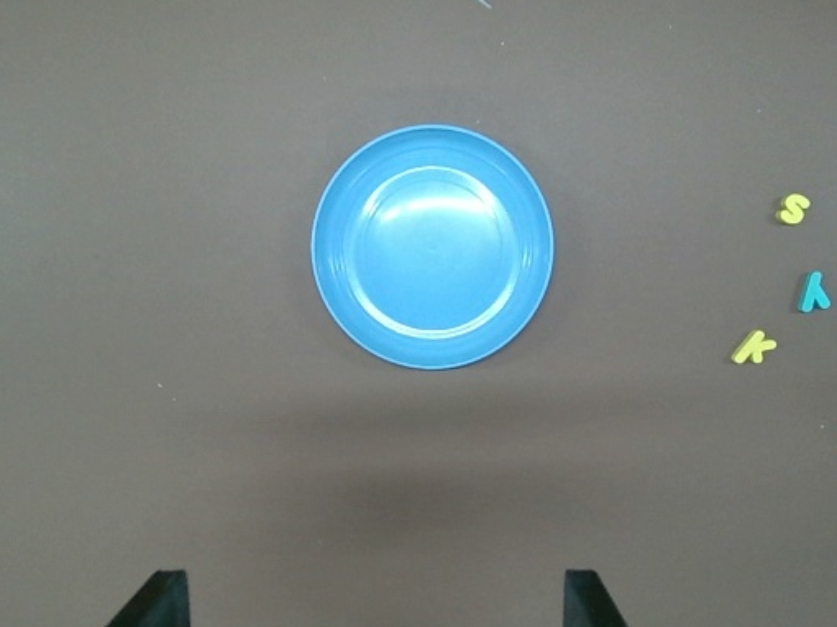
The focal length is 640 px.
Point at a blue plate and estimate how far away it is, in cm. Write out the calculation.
Location: (434, 225)
Edge pixels: (432, 125), (432, 368)
Size in the image = 368 - 125 = 243 px
Real size ≈ 19.7 cm
Depth = focal length · real size / size in the image = 640 · 19.7 / 243 = 51.9 cm
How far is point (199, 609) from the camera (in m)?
0.587
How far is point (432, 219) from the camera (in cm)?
53.1
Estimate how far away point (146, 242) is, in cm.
54.7
